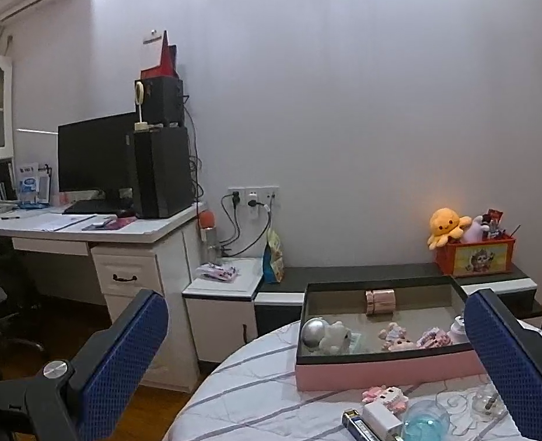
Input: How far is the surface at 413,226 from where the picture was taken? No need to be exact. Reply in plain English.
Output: The surface at 413,226 lies at roughly 151 cm from the camera.
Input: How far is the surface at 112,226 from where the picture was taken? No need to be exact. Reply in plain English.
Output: The surface at 112,226 lies at roughly 129 cm from the camera.
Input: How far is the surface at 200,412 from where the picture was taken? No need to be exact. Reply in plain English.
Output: The surface at 200,412 lies at roughly 39 cm from the camera.
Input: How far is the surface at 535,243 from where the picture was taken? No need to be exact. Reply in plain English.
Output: The surface at 535,243 lies at roughly 141 cm from the camera.
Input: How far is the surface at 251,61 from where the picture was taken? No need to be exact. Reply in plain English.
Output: The surface at 251,61 lies at roughly 148 cm from the camera.
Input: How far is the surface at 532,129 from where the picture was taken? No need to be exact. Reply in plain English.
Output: The surface at 532,129 lies at roughly 129 cm from the camera.
